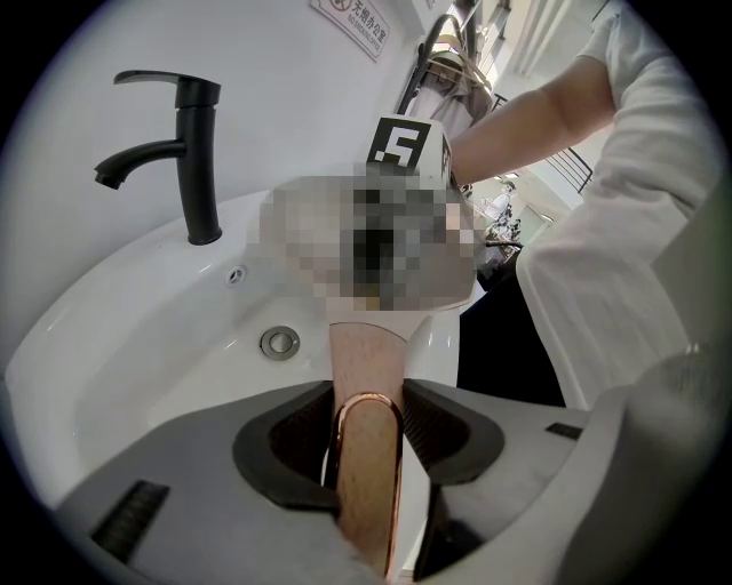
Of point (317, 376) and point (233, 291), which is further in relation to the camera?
point (317, 376)

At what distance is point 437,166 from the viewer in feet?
0.356

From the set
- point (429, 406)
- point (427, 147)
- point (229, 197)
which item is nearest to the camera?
point (429, 406)

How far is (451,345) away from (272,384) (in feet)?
0.822

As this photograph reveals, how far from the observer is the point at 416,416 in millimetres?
73

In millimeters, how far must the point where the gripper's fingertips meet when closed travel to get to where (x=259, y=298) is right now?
233

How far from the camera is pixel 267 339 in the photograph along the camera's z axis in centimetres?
24.5

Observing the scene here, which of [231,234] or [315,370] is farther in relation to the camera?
[315,370]

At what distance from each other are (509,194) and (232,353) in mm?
3756

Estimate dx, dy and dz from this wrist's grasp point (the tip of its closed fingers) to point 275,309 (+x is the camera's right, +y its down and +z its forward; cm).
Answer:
(-16.9, -2.5, 16.8)

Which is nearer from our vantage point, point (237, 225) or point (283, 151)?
point (237, 225)

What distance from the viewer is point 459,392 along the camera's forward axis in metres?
0.069

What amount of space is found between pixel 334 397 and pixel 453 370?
15.7 centimetres

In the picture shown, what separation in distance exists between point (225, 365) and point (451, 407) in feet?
0.938

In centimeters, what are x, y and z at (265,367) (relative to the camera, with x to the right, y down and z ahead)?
(-15.1, 11.1, 22.2)

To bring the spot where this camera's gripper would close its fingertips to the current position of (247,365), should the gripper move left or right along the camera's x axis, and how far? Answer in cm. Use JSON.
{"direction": "left", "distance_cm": 18.5}

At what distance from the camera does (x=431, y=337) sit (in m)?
0.199

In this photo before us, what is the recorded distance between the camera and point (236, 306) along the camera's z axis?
0.214 meters

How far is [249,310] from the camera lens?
0.241m

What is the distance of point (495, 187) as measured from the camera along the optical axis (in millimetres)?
2322

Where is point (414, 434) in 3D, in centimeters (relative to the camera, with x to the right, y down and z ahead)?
(2.5, 7.5, 7.4)

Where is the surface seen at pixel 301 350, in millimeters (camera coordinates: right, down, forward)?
(-106, 92, 256)

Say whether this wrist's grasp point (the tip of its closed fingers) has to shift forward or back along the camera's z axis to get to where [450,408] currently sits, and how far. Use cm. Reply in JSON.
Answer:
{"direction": "back", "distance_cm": 5.5}

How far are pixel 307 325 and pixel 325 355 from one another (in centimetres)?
6.2

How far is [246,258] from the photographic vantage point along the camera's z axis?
19.4 cm

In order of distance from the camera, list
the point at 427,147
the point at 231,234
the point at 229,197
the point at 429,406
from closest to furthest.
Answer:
the point at 429,406, the point at 427,147, the point at 231,234, the point at 229,197

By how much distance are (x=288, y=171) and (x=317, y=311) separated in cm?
30.6
